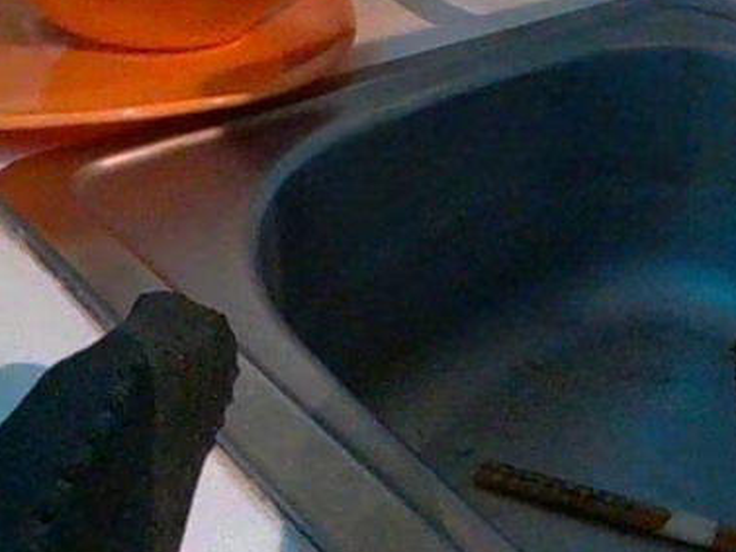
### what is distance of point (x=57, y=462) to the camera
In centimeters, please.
6.5 centimeters

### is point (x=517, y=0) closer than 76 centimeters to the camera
yes

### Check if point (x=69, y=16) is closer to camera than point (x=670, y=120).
yes

